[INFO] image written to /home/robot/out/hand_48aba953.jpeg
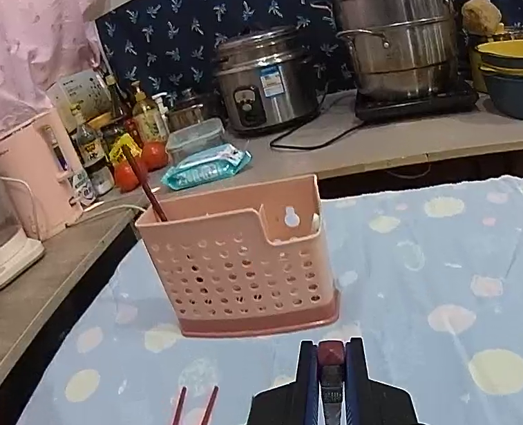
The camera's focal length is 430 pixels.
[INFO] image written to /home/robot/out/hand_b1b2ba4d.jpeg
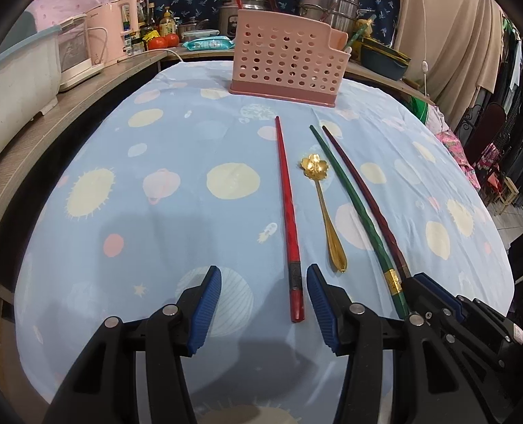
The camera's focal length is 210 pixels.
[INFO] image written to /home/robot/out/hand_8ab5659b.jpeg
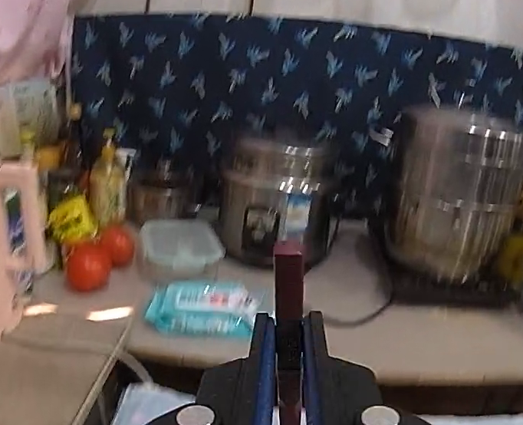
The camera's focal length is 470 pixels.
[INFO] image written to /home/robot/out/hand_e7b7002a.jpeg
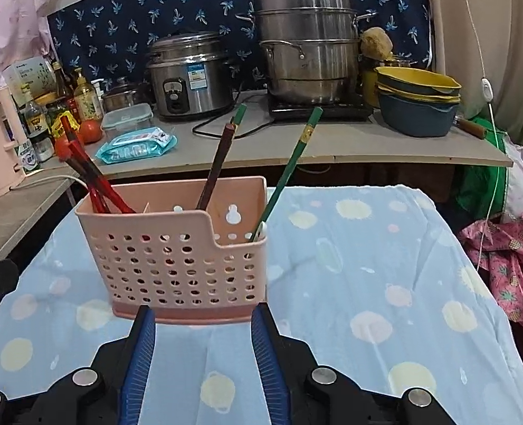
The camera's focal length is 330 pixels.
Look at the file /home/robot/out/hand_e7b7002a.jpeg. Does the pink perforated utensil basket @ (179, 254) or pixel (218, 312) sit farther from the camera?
pixel (218, 312)

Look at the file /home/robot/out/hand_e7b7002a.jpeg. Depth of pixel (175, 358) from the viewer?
30.8 cm

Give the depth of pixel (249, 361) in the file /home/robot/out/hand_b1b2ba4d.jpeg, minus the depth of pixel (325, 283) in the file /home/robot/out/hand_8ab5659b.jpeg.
-84.8 cm

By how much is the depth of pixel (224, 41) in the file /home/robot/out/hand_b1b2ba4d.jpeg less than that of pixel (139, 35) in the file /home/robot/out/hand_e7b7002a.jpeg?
50.4 cm

